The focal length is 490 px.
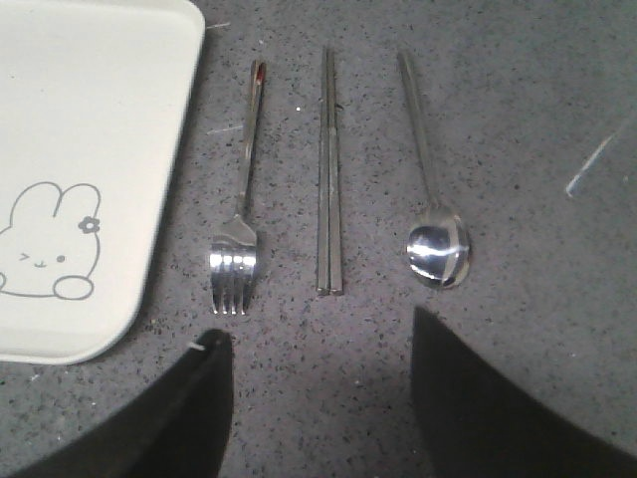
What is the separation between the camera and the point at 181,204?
289 mm

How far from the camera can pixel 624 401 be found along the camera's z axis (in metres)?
0.25

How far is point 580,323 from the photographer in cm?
26.7

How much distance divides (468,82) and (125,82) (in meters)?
0.23

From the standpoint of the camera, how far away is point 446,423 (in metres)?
0.09

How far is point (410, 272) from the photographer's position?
276 millimetres

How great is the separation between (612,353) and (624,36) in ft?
0.85

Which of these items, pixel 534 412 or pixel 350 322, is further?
pixel 350 322

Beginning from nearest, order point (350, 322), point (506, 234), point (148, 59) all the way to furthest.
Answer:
point (350, 322) → point (506, 234) → point (148, 59)

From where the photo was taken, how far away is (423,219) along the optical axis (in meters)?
0.29

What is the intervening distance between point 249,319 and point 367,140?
13.9 cm

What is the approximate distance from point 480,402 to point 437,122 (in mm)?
275

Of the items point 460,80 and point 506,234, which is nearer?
point 506,234

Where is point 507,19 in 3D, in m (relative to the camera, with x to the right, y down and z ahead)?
(0.148, -0.161, 0.383)

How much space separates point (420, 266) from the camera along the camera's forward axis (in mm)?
277

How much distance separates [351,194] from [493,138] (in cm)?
10.6

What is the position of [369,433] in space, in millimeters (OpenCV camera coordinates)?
(26, 98, 235)

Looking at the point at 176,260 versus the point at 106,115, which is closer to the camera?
the point at 176,260

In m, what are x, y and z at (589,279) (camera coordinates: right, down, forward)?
(0.155, 0.029, 0.280)

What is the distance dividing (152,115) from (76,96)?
53mm

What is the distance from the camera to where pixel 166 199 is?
0.29m

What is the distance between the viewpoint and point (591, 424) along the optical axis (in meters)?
0.24

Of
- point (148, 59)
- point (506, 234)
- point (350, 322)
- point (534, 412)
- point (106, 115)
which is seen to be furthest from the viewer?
point (148, 59)
